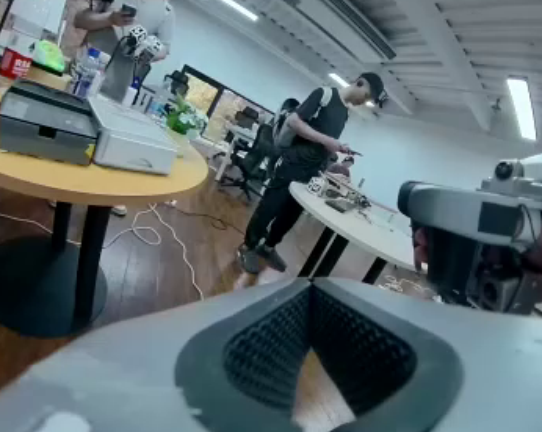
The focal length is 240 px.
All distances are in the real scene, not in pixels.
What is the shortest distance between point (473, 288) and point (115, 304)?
1.292 metres

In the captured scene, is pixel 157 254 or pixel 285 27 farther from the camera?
pixel 285 27

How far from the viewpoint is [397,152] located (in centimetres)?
433.1

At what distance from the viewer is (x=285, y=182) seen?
164.4cm

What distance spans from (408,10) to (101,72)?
2.534m

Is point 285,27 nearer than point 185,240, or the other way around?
point 185,240

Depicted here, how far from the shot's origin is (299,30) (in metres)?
3.465

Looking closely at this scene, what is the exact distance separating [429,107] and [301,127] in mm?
4019

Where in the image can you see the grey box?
[44,122]

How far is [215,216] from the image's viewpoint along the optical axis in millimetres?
2364

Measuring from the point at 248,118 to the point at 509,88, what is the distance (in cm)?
392.2

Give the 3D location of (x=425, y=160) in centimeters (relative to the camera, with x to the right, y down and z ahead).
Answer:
(292.5, -94.8, 383.3)

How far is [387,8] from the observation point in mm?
1900

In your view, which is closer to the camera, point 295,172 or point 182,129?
point 182,129

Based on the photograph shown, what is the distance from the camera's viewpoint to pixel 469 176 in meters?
3.151

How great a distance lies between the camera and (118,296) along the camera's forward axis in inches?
42.30

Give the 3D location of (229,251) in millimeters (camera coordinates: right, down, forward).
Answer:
(-332, 287, 1947)

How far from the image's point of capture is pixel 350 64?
3.887m
